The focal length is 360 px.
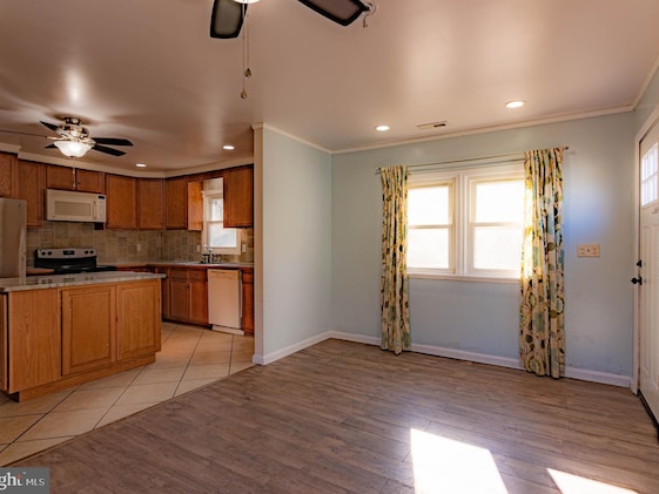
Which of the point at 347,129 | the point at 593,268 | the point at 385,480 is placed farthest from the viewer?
the point at 347,129

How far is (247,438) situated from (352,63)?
8.54ft

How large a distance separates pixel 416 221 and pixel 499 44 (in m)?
2.27

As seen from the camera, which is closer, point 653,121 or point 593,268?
point 653,121

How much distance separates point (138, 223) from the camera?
6141 mm

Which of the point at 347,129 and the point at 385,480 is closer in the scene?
the point at 385,480

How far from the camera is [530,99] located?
9.69 ft

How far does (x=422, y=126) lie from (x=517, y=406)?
275 cm

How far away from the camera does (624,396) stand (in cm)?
287

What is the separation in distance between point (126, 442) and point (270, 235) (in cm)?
214

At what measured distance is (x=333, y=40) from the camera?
7.08ft

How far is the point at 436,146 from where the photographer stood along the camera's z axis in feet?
13.2

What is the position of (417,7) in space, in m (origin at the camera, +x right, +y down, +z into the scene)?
(0.46, -1.24, 1.83)

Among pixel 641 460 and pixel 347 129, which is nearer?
pixel 641 460

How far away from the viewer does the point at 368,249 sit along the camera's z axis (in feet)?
14.6

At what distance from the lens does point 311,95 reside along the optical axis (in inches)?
119

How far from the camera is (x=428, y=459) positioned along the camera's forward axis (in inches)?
82.3

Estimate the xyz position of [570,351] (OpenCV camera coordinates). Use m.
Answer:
(2.29, 0.99, 3.29)

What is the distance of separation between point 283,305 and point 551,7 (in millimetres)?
3361

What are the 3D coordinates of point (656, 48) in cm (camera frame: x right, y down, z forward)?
(205, -125, 215)

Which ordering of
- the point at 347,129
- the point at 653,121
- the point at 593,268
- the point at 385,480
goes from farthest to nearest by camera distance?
the point at 347,129 > the point at 593,268 > the point at 653,121 > the point at 385,480

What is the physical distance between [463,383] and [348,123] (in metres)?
2.77

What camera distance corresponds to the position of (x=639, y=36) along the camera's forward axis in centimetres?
204
